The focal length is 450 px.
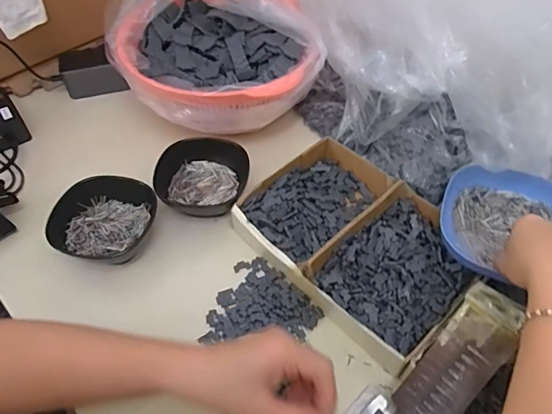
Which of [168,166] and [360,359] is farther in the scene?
[168,166]

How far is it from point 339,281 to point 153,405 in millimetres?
207

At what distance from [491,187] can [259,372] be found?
0.336m

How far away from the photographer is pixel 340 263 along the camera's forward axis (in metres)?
0.450

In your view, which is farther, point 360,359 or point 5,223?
point 5,223

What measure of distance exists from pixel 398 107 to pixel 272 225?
203mm

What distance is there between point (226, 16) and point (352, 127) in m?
0.232

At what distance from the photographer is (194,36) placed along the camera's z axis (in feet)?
1.965

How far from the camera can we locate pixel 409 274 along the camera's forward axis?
444 millimetres

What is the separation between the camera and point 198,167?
0.561m

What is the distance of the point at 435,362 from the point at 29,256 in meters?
0.442

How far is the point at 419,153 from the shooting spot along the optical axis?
526 millimetres

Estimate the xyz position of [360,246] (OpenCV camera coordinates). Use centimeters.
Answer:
(8.6, 4.0, 45.7)

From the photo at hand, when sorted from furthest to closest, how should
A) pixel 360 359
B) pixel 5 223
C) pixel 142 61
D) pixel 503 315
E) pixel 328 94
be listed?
pixel 328 94 > pixel 142 61 > pixel 5 223 > pixel 360 359 > pixel 503 315

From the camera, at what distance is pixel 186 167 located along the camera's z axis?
55.8 cm

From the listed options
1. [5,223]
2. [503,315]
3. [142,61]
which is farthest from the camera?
[142,61]

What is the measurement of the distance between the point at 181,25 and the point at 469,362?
53.0 centimetres

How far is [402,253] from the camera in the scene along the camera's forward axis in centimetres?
45.8

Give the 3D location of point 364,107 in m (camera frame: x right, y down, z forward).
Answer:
(0.117, -0.131, 0.590)

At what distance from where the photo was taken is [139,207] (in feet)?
1.687

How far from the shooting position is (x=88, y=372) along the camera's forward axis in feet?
1.087

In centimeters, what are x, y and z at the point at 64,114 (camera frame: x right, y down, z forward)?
(-31.2, -13.7, 66.1)

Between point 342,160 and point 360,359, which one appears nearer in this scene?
point 360,359
